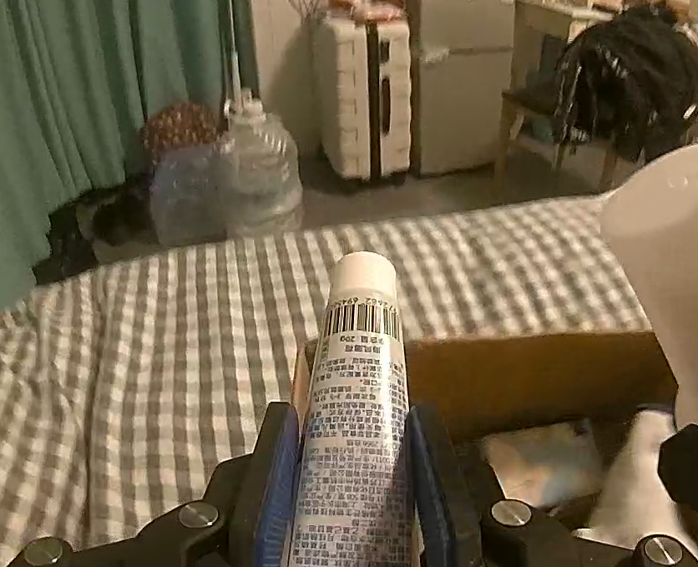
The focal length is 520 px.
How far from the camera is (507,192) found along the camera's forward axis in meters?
1.866

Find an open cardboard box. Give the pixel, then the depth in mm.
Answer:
(537, 375), 260 mm

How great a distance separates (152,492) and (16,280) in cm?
136.6

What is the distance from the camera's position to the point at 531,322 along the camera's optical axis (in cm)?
36.8

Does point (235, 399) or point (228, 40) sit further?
point (228, 40)

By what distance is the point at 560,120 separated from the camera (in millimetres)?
1209

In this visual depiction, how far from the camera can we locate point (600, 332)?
0.236 metres

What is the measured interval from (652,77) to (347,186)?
118.7 centimetres

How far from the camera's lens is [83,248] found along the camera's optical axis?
163.6cm

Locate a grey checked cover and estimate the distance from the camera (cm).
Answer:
(35, 427), 27.5 cm

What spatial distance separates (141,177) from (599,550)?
2.256 metres

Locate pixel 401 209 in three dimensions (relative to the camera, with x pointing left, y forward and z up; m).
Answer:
(-0.186, 1.826, 0.266)

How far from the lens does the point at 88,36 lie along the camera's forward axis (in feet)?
5.493

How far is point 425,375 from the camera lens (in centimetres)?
25.6

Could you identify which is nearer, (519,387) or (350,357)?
(350,357)

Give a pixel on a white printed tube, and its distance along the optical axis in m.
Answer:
(358, 427), 0.111 m

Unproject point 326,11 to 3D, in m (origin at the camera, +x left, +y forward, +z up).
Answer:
(0.084, 1.702, 1.000)

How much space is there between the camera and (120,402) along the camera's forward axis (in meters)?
0.321

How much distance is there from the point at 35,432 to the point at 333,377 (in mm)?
255

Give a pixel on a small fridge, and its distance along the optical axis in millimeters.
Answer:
(462, 68), 1749 millimeters

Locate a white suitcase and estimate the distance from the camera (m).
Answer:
(361, 101), 1.700 m

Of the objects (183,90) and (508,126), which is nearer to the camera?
(508,126)
